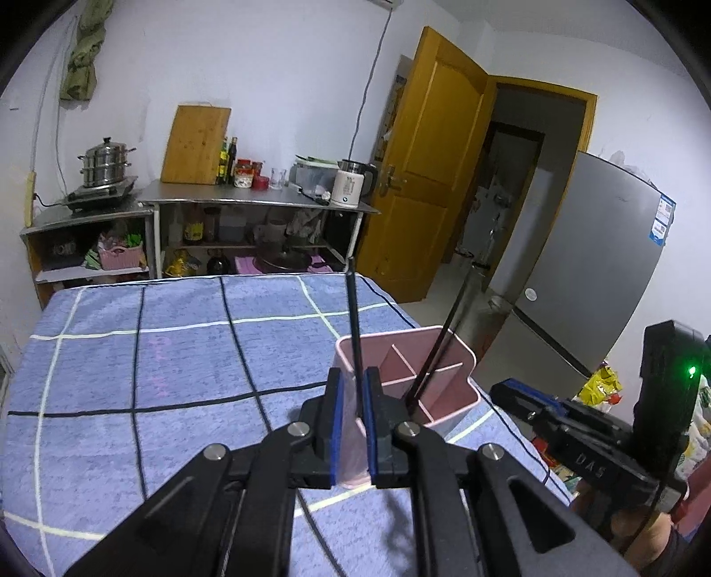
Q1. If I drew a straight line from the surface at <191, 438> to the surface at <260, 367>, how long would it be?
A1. The direct distance between the surface at <191, 438> and the surface at <260, 367> works out to 14.3 cm.

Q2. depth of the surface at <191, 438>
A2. From the viewpoint of this photo, the surface at <191, 438> is 23.8 cm away.

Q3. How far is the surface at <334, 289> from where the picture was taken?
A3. Relative to the camera, the surface at <334, 289> sits at a depth of 59.2 cm.

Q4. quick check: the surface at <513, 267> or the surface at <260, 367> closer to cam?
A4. Comparing how far the surface at <513, 267> and the surface at <260, 367> are from the camera, the nearer is the surface at <260, 367>.

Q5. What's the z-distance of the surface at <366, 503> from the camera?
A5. In camera coordinates, the surface at <366, 503> has a depth of 23.2 cm.

